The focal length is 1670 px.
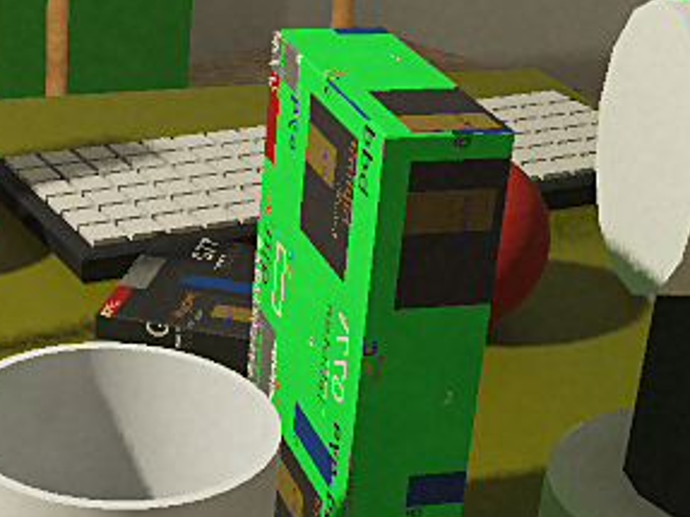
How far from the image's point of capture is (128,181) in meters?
0.806

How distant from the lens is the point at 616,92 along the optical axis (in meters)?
0.529

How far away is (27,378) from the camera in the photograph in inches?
16.78

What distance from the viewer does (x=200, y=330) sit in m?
0.641

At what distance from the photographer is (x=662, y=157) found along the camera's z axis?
491 millimetres

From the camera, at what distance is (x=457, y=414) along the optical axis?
18.34 inches

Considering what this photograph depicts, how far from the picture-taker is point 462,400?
0.464m

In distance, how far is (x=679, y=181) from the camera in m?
0.478
